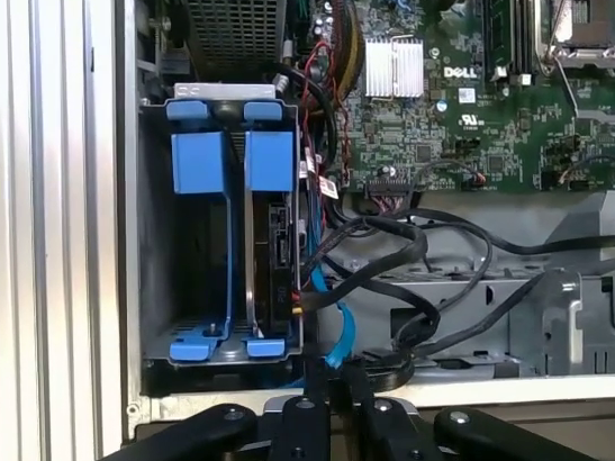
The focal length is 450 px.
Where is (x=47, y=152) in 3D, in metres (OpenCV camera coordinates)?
(-0.194, -0.058, 0.327)

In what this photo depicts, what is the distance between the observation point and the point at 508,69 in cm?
34.0

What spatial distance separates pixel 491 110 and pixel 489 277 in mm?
148

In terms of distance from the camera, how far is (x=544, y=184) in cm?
35.7

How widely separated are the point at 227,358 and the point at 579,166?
0.320 metres

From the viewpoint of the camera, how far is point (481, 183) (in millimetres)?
335

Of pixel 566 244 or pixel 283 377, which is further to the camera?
pixel 566 244

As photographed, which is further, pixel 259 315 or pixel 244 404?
pixel 259 315

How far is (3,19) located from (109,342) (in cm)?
25.4

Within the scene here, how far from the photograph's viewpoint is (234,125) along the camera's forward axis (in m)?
0.207

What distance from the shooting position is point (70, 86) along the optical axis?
33.1 centimetres

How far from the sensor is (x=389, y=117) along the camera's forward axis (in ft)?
1.127

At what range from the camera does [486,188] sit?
0.354m

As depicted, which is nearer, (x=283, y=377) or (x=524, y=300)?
(x=283, y=377)

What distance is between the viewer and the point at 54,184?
12.85 inches

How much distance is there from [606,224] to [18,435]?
1.395 feet

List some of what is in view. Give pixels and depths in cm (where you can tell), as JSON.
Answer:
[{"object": "flat grey disk", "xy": [273, 246], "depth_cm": 20.1}, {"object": "thin blue wire", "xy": [347, 326]}]

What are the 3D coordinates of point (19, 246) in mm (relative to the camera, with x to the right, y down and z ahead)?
(-212, 12, 321)
